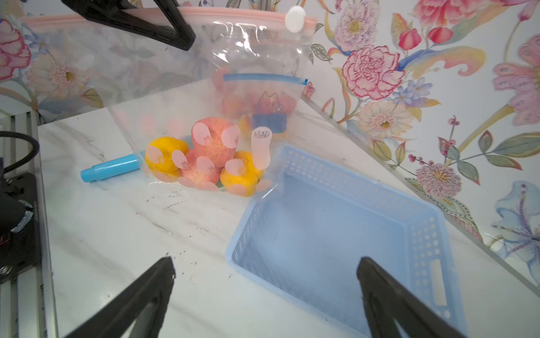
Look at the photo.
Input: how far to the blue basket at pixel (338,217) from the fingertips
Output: 368 millimetres
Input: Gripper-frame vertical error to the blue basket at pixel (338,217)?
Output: down: 201 millimetres
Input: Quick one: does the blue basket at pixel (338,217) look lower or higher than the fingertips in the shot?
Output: higher
